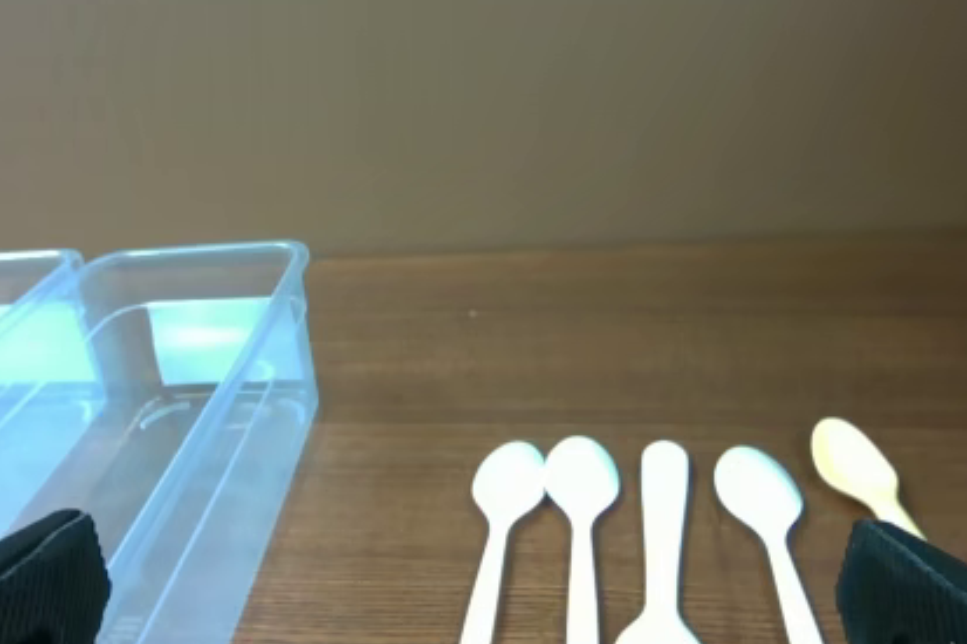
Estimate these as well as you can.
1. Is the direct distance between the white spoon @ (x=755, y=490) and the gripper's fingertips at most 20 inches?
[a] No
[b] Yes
[b]
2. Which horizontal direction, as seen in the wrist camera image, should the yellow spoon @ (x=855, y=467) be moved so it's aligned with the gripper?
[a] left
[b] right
[a]
